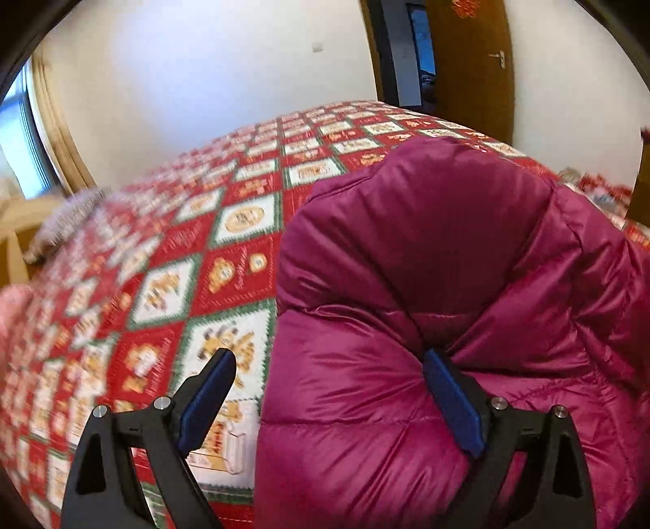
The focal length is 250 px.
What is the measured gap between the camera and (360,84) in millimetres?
1607

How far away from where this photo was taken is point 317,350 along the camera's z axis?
113 millimetres

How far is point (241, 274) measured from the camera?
227 millimetres

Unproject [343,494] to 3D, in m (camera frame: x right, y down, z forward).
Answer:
(0.006, 0.077, 0.065)

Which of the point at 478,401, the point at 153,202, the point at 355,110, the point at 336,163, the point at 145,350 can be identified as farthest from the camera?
the point at 355,110

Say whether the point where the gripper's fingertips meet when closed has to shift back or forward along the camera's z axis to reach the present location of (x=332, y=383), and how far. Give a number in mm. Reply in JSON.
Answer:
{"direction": "back", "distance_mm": 31}

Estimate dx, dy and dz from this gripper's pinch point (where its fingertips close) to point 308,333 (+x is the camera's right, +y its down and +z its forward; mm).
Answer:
(-9, -8, -9)

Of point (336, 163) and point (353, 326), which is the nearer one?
point (353, 326)

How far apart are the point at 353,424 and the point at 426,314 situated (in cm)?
6.2

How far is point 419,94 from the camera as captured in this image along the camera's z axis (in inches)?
120.41

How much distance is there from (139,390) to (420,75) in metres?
4.606

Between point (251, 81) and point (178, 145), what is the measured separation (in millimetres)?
758

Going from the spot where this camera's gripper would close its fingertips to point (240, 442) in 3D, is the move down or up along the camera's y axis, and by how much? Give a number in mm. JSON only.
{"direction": "down", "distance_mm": 63}

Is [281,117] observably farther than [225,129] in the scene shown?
No

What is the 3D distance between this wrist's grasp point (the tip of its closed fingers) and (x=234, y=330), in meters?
0.089

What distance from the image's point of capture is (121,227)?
18.03 inches

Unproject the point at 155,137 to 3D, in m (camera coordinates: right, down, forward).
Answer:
(-1.383, -1.145, 1.407)

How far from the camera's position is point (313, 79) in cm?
151.4

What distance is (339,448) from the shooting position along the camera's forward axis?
8.0cm

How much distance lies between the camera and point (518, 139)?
4.416ft

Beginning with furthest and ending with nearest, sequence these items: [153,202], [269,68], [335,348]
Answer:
1. [269,68]
2. [153,202]
3. [335,348]

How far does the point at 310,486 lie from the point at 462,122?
2706 millimetres

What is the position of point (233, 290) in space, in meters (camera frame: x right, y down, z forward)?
(-0.085, 0.009, 0.214)

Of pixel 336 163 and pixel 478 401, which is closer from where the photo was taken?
pixel 478 401

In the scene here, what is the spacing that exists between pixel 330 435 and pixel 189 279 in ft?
0.727

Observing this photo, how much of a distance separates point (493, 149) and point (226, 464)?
22.20 inches

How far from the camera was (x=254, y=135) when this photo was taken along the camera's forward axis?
750 millimetres
